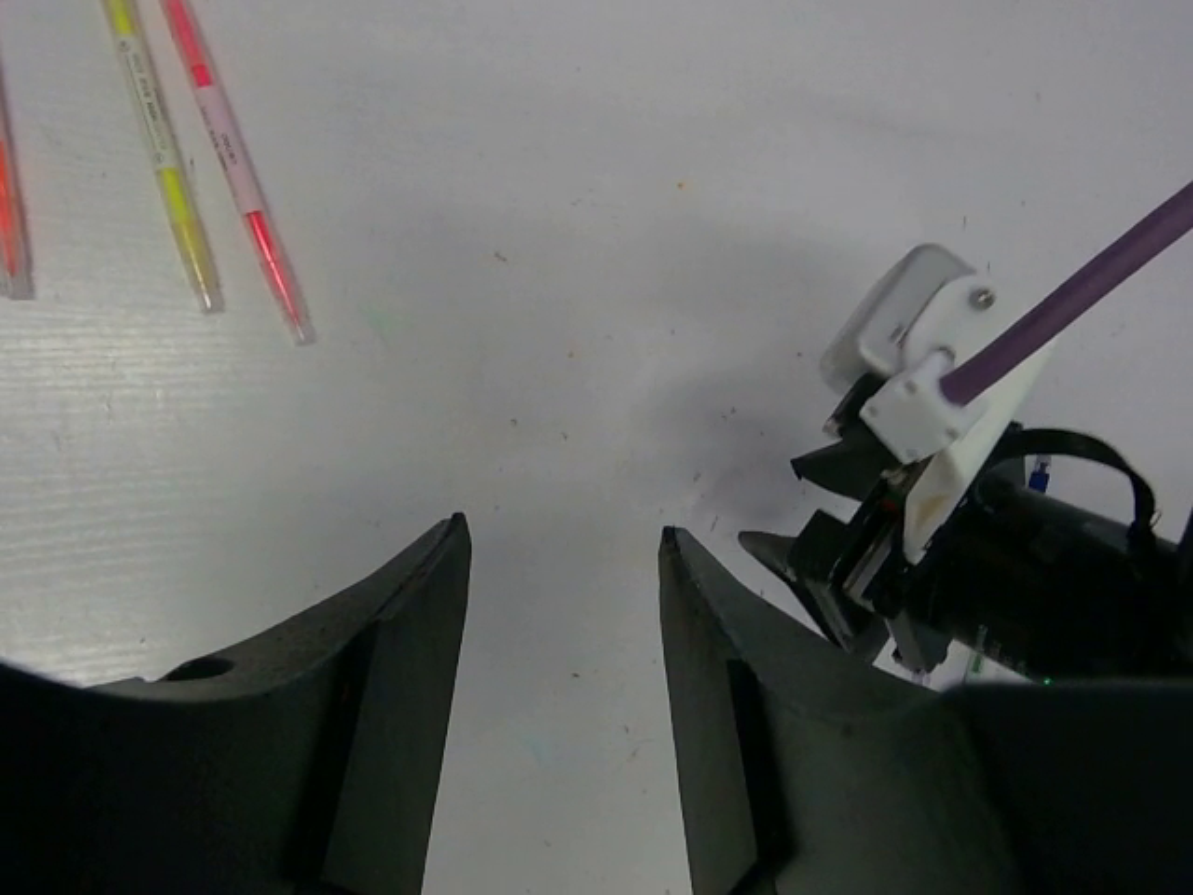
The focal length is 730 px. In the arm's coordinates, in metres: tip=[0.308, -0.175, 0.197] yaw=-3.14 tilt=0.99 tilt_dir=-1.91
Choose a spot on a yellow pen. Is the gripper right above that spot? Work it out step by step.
Yellow pen: pixel (125, 51)
Where the gripper would land: (387, 503)
Gap right in the picture ≈ -0.101 m
Gap up in the picture ≈ 0.168 m
Picture right, in the arm's axes = (cos(yaw), sin(yaw)) = (cos(-3.14), sin(-3.14)) = (-1.000, -0.002)
Picture up, in the arm's axes = (-sin(yaw), cos(yaw)) = (0.002, -1.000)
Move = gap right * picture right + gap up * picture up = -0.101 * (-1.000, -0.002) + 0.168 * (0.002, -1.000) = (0.101, -0.168) m
Goal = tip + move = (0.308, -0.175) + (0.101, -0.168) = (0.409, -0.343) m
Length of the move = sqrt(0.101^2 + (-0.168)^2) = 0.196 m
Lined up (within 0.02 m)? 0.196 >= 0.02, so no
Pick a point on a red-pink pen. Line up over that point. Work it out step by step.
Red-pink pen: pixel (209, 94)
Where the gripper would land: (387, 503)
Gap right in the picture ≈ -0.073 m
Gap up in the picture ≈ 0.158 m
Picture right, in the arm's axes = (cos(yaw), sin(yaw)) = (cos(-3.14), sin(-3.14)) = (-1.000, -0.002)
Picture up, in the arm's axes = (-sin(yaw), cos(yaw)) = (0.002, -1.000)
Move = gap right * picture right + gap up * picture up = -0.073 * (-1.000, -0.002) + 0.158 * (0.002, -1.000) = (0.073, -0.158) m
Goal = tip + move = (0.308, -0.175) + (0.073, -0.158) = (0.381, -0.333) m
Length of the move = sqrt(0.073^2 + (-0.158)^2) = 0.174 m
Lined up to begin with (within 0.02 m)? 0.174 >= 0.02, so no
